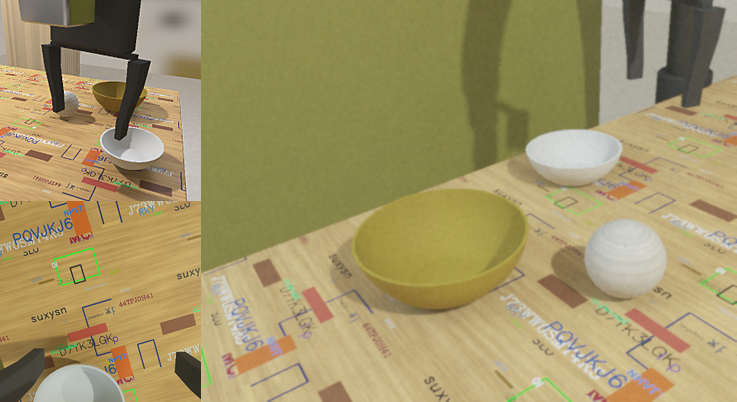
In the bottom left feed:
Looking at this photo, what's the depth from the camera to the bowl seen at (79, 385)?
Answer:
Approximately 239 mm.
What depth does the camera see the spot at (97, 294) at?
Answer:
Approximately 231 mm.
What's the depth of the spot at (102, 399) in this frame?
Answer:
Approximately 240 mm.
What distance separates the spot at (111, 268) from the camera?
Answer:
Approximately 227 mm.
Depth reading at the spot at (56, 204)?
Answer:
Approximately 219 mm.
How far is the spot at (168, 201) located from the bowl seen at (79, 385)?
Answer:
Approximately 279 mm.
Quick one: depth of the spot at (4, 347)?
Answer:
Approximately 237 mm.
